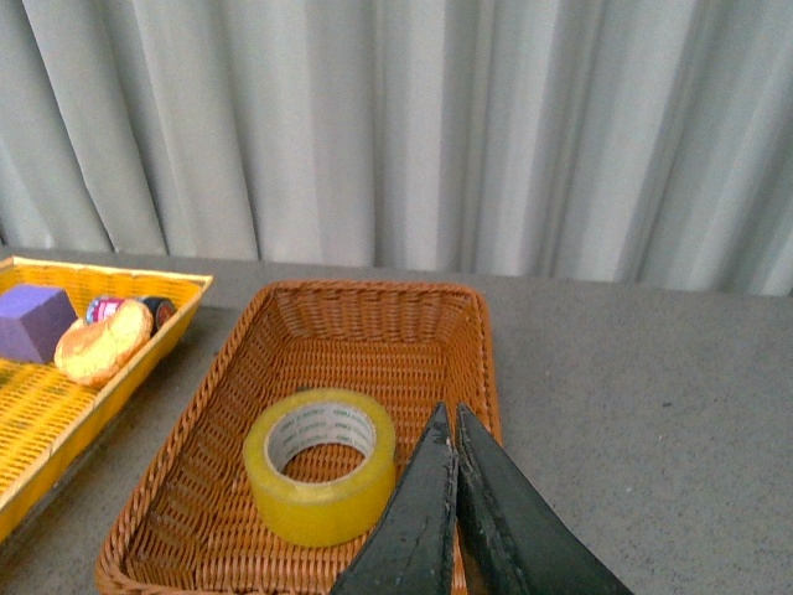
Operator: To place the yellow woven tray @ (53,415) at the horizontal centre of the image, should we move it left or right?
Robot: Right
Operator: If the robot picked up the tape, which horizontal direction would it need to carry it to reach the yellow woven tray @ (53,415)?
Robot: Left
Operator: With the gripper fingers opening to 6 cm, is the tape too wide to fit between them?
Robot: Yes
Operator: In the camera image, is the tape up or down from the yellow woven tray @ (53,415)?
Robot: Down
